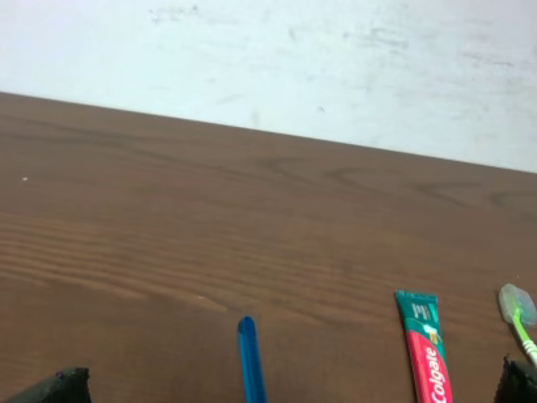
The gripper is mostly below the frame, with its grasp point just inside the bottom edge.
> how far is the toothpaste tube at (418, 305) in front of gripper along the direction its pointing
209 mm ahead.
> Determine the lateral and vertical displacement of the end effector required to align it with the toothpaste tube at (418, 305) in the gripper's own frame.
Move 105 mm to the right and 126 mm down.
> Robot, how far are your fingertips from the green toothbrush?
Something like 319 mm.
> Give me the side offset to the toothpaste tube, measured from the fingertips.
From here, 105 mm to the right.
